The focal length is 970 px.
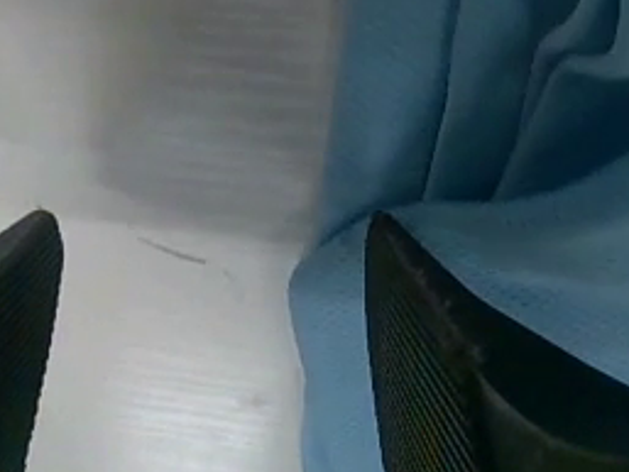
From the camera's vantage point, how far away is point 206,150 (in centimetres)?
15.3

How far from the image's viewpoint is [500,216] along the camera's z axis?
0.140 metres

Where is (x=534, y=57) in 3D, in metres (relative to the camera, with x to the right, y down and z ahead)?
(0.027, -0.022, 0.121)

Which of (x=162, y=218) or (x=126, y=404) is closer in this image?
(x=162, y=218)

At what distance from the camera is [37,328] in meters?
0.131

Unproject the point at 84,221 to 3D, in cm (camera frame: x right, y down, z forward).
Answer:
(-4.1, -0.3, 17.1)

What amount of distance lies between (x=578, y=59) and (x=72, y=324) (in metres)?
0.122

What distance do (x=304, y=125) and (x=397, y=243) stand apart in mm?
27

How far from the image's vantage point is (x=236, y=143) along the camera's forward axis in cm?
15.1

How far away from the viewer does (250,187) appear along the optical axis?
0.159 metres

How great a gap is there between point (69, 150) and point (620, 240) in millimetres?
86

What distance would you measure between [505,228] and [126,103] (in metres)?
0.060

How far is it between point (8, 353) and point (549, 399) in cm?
6.5

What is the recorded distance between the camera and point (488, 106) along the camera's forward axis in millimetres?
129

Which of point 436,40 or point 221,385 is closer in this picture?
point 436,40

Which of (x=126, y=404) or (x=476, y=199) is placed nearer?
(x=476, y=199)

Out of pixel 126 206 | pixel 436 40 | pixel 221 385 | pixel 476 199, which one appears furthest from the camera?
pixel 221 385

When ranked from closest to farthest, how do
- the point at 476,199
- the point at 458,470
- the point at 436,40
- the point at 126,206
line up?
the point at 458,470 < the point at 436,40 < the point at 476,199 < the point at 126,206

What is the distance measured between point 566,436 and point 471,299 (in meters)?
0.040

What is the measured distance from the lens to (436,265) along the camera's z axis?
12.4 centimetres

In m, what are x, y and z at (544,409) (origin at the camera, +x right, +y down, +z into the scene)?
(0.018, 0.014, 0.080)

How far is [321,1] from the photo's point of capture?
5.04 inches

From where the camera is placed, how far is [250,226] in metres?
0.167
